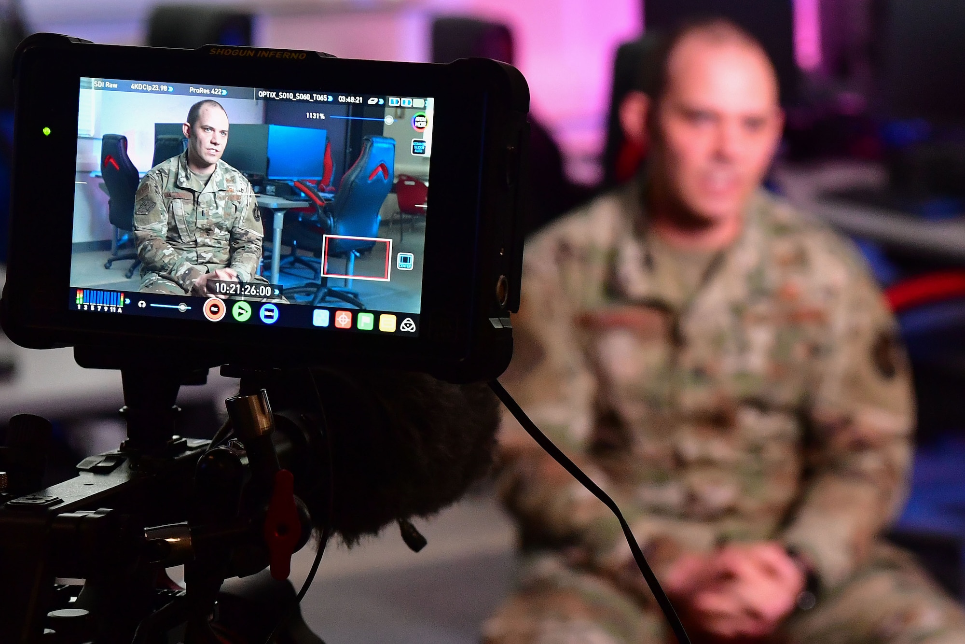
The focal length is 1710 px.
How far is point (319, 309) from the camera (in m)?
0.712
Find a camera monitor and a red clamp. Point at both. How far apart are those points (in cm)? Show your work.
Camera monitor: at (254, 147), depth ≈ 71.2 cm
Red clamp: at (282, 524), depth ≈ 66.5 cm
Difference in the image plane ≈ 15.2 cm
Depth difference = 71.2 - 66.5 = 4.7 cm
Total distance = sqrt(difference in the image plane^2 + depth difference^2) = sqrt(15.2^2 + 4.7^2) = 15.9 cm
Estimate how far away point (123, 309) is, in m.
0.721
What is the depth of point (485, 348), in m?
0.686
